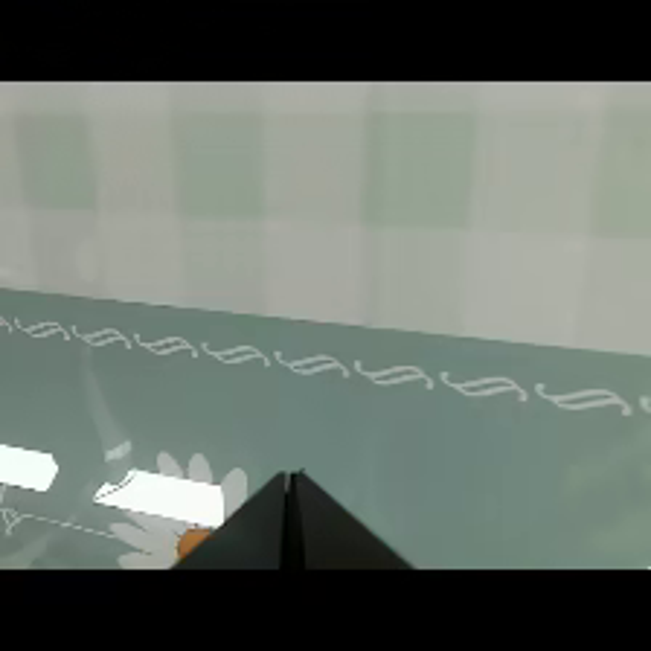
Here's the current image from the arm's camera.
Tell me how far into the scene the spot at column 260, row 533 sits, measured from the camera. Tell me briefly.
Depth: 14.9 centimeters.
Depth reading at the spot at column 335, row 550? Tell me briefly.
That's 13.9 centimeters.
How distant is the spot at column 260, row 533 from the spot at column 335, row 550? Tell me briefly.
I'd say 1.9 centimeters.
